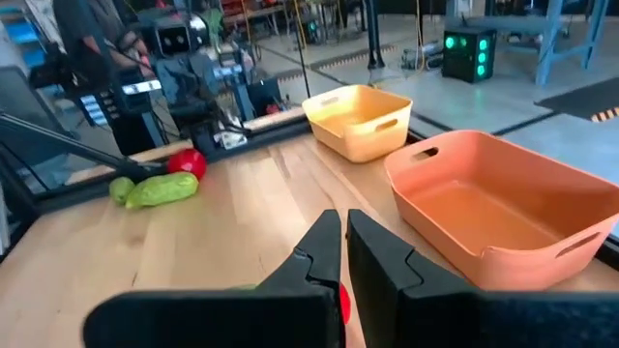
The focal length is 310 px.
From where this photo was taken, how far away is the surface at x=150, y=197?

0.546 metres

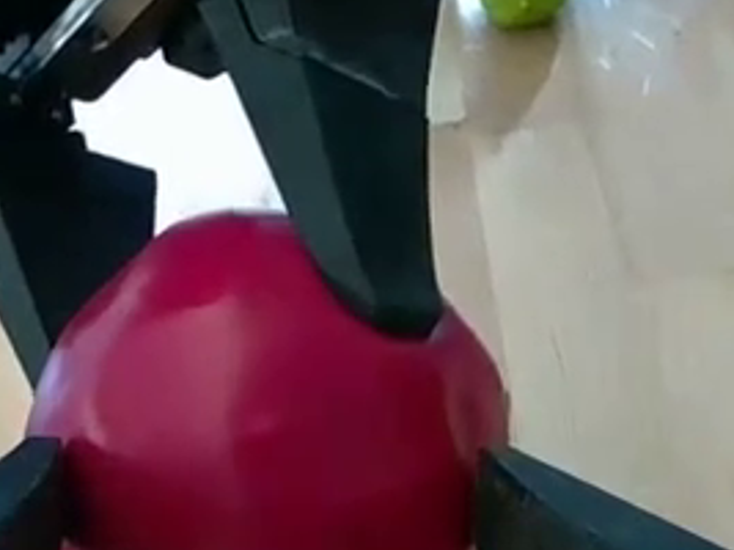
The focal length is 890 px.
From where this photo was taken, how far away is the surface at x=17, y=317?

0.150 metres

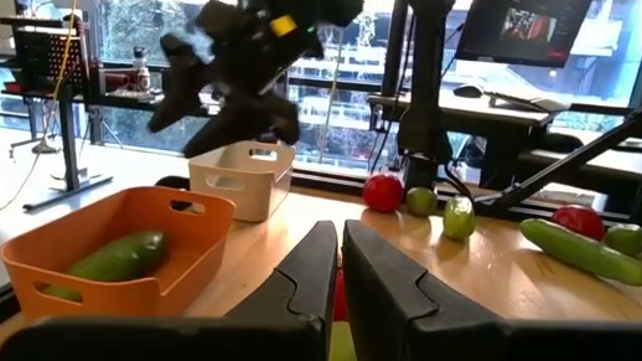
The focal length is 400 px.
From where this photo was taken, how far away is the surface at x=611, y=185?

0.766 metres

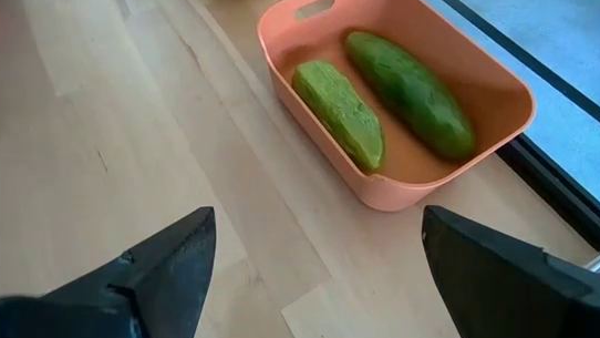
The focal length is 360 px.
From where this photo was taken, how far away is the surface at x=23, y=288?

0.260 metres

